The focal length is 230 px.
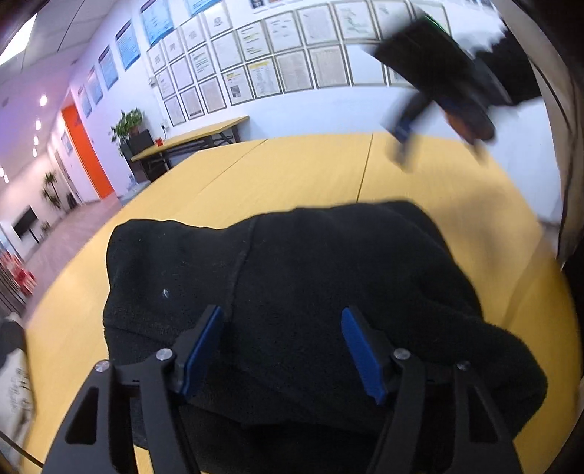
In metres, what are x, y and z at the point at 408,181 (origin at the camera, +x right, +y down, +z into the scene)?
(0.233, -0.113, 0.404)

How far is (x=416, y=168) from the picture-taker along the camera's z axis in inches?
17.30

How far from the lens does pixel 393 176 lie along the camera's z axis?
424mm

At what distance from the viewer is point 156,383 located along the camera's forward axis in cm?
5.1

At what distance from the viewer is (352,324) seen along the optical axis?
97 millimetres

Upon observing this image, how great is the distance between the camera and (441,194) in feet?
1.156

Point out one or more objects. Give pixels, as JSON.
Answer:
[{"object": "black fleece garment", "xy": [309, 293]}, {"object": "yellow wooden table", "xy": [298, 171]}]

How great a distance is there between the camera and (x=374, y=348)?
7.7cm

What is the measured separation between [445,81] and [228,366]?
23.3 cm

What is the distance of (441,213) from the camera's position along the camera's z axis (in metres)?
0.316

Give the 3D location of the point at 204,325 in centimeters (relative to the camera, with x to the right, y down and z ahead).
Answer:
(-3.9, 3.9, 9.0)

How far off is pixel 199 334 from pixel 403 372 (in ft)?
0.265

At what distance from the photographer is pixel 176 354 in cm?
6.9

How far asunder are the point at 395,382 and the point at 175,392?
74mm
